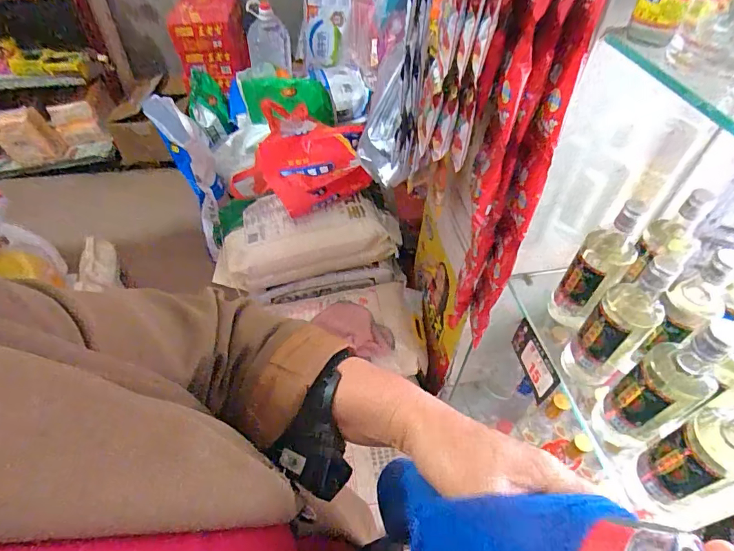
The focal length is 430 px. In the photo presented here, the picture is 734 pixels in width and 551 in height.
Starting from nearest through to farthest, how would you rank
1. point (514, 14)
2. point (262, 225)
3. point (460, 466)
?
1. point (460, 466)
2. point (514, 14)
3. point (262, 225)

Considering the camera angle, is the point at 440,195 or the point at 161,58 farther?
the point at 161,58

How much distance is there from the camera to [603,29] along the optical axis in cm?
43.5

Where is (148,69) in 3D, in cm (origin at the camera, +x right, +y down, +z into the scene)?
(-95.3, -89.9, 188.4)

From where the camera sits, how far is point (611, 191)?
69.8cm

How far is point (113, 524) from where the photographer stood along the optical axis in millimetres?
174

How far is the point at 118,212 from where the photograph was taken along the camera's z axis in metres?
2.104

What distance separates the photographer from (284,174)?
1241 millimetres

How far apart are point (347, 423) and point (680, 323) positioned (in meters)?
0.442

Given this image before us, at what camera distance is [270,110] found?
1.368 m

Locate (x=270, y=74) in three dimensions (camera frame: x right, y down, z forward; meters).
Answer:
(-0.332, -0.688, 1.481)

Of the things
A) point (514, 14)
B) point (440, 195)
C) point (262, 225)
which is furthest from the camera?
point (262, 225)

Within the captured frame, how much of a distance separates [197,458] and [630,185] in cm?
72.2

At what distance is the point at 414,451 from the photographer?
0.916ft

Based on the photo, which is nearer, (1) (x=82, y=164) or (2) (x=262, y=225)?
(2) (x=262, y=225)

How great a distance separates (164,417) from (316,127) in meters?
1.228

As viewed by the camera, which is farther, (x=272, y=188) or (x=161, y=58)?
(x=161, y=58)

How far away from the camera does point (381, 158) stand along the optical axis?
0.951m

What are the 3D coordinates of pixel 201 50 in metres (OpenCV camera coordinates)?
(-0.690, -0.936, 1.801)

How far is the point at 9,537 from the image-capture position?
15.1cm

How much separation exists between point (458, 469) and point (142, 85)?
2183mm

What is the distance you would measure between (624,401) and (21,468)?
1.830ft

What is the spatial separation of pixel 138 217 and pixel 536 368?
6.700 ft
